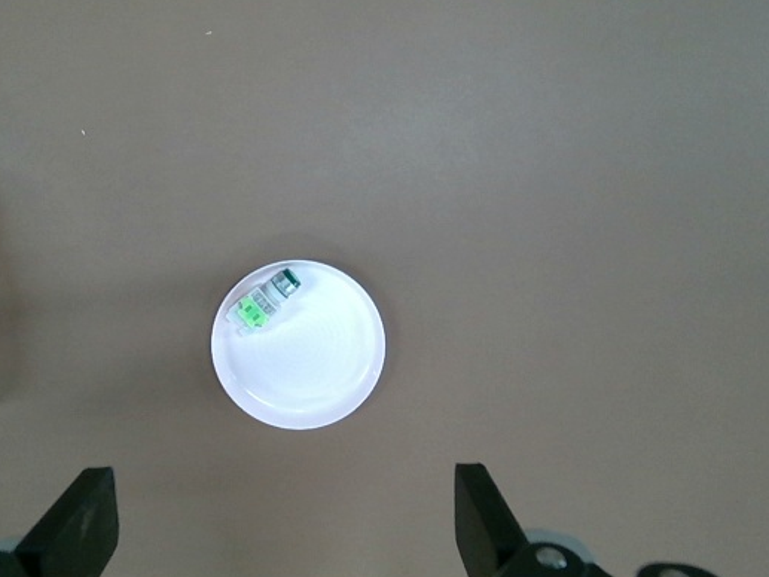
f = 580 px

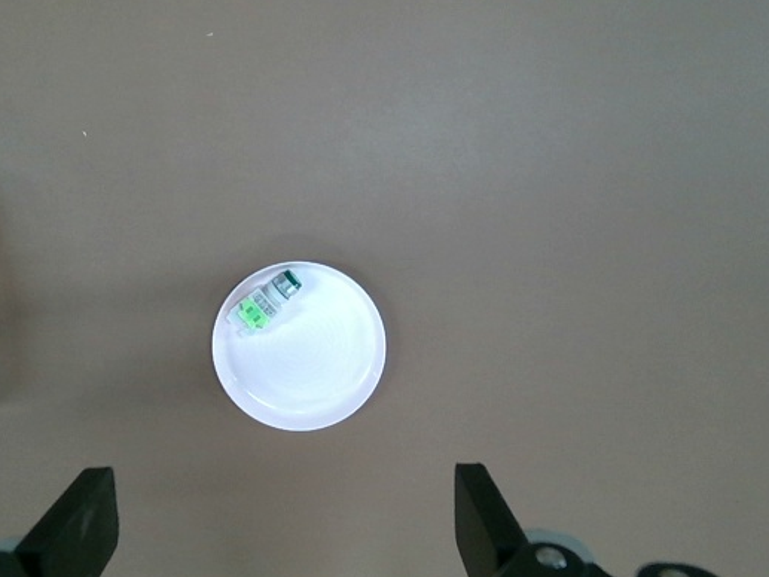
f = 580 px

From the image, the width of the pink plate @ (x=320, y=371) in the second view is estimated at 186 millimeters.
